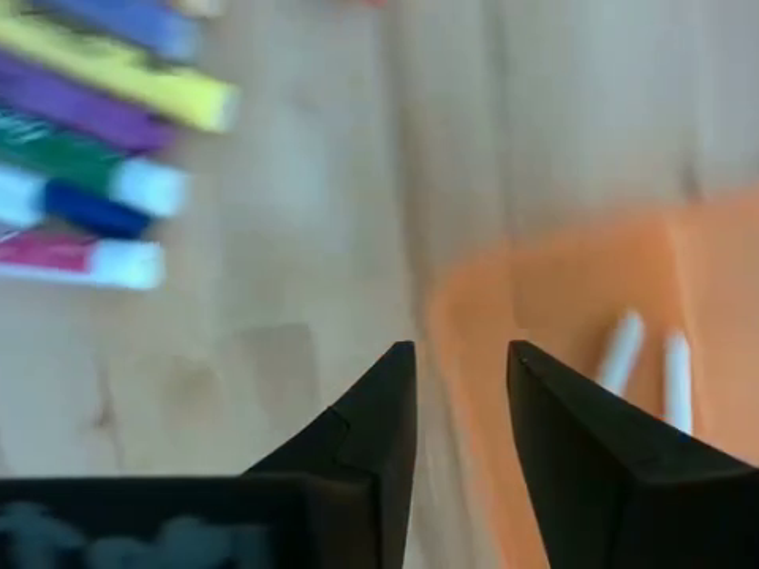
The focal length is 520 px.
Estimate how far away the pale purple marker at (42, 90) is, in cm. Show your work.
Actual span ≈ 1.6 cm
Opposite edges: (34, 112), (50, 71)
Span in the image = √((50 - 34)² + (112 - 71)²) = 44 px
Depth = focal length × actual span / span in the image = 520 × 1.6 / 44 = 18.9 cm
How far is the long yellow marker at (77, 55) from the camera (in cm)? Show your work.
Actual span ≈ 1.6 cm
Opposite edges: (69, 75), (86, 34)
Span in the image = √((86 - 69)² + (75 - 34)²) = 44 px
Depth = focal length × actual span / span in the image = 520 × 1.6 / 44 = 18.9 cm
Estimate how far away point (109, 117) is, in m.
0.184
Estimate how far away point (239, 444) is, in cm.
22.3
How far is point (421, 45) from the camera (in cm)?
20.6
